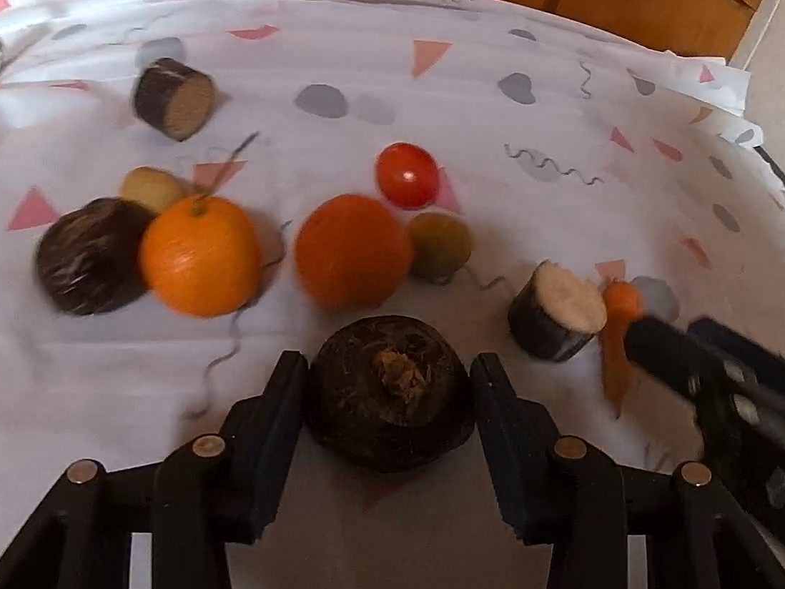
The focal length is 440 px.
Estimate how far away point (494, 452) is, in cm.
8.7
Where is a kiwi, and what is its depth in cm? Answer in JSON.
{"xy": [439, 244], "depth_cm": 15.8}
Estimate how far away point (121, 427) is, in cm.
10.1
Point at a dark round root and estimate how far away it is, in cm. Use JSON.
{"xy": [391, 419], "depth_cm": 10.2}
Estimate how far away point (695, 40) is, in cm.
45.3
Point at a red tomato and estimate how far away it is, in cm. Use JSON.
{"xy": [406, 175], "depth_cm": 18.0}
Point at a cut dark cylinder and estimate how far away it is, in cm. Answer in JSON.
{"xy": [175, 96], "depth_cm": 16.8}
